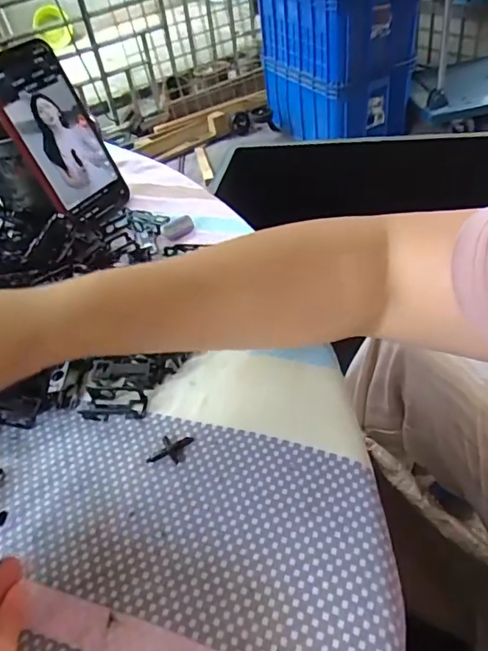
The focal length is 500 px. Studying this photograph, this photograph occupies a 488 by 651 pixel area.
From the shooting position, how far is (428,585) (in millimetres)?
591

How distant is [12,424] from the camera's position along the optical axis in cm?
30.9

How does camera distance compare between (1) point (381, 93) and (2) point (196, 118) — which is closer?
(1) point (381, 93)

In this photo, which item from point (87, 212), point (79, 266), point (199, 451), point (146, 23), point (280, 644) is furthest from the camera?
point (146, 23)

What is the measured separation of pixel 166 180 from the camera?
1.690 ft

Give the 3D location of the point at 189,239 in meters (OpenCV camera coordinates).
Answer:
(-0.049, -0.077, 0.440)

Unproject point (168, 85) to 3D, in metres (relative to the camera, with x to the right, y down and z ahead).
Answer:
(-0.413, -1.305, 2.637)

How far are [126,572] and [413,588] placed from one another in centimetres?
47.0

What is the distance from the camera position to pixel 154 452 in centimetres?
28.9

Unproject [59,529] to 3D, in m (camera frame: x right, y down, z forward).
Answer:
(-0.097, 0.107, 0.263)

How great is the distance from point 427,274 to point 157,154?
98.00 inches

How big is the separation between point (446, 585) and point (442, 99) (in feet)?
6.35

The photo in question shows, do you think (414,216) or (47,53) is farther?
(47,53)

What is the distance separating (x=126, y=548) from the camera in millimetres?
253

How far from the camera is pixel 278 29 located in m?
2.11

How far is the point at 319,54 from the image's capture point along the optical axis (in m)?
1.97

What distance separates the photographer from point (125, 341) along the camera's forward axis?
0.837 feet

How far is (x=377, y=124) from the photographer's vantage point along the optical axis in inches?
87.03

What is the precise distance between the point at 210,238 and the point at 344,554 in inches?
11.33

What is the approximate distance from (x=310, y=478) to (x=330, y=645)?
0.07m

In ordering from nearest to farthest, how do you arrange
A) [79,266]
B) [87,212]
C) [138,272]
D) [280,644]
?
[280,644], [138,272], [79,266], [87,212]

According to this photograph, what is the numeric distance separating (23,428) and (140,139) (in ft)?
8.14

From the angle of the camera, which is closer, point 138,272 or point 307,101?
point 138,272
